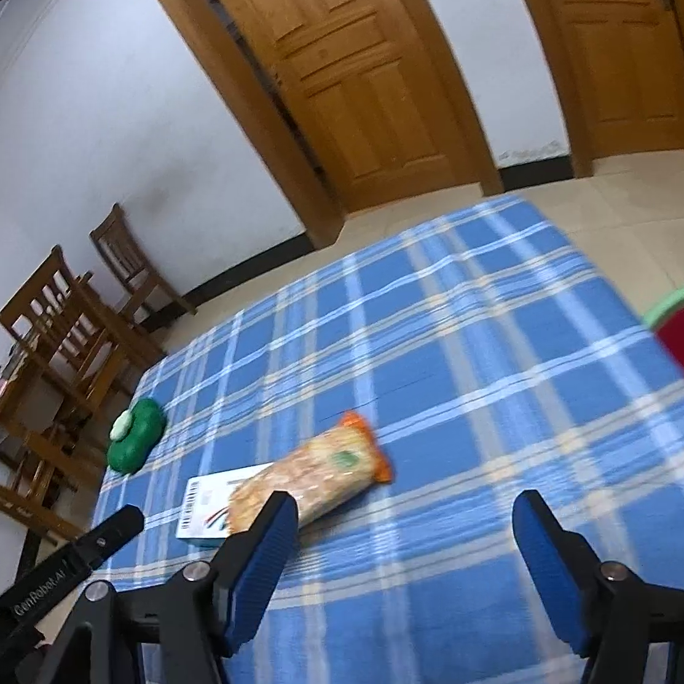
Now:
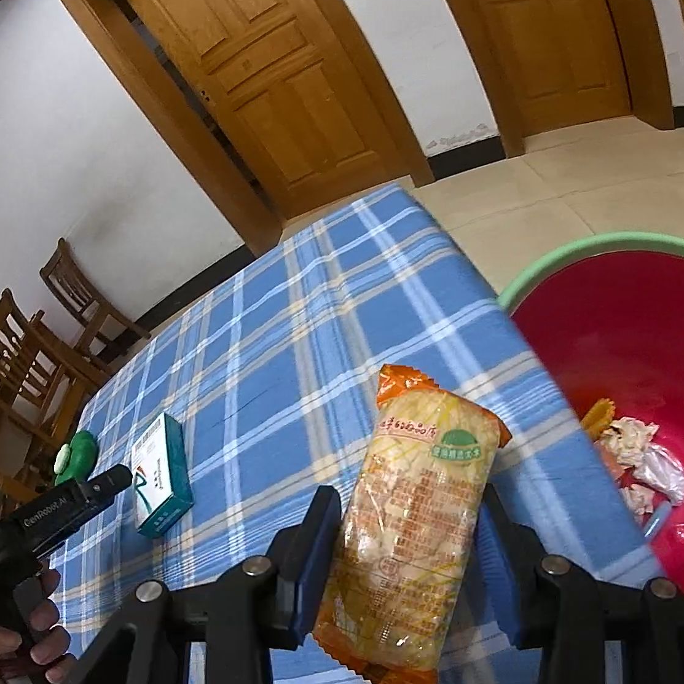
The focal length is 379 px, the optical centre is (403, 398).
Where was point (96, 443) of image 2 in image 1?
[163, 413]
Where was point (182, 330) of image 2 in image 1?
[279, 307]
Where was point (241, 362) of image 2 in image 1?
[371, 348]
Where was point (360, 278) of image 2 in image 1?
[507, 283]
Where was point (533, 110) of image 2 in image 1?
[603, 134]
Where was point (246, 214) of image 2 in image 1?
[310, 202]
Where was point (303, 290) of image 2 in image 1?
[440, 285]
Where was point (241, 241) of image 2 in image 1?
[302, 228]
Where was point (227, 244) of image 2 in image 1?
[287, 230]
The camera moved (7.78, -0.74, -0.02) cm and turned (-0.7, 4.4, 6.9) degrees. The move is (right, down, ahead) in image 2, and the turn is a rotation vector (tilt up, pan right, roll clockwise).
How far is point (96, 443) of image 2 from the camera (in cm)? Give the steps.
In image 1: (163, 413)
Lens distortion: too large to triangulate
Depth by eye ≈ 34.8 cm
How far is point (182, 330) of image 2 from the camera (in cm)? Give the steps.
In image 1: (279, 307)
Lens distortion: too large to triangulate
Depth by eye ≈ 37.6 cm
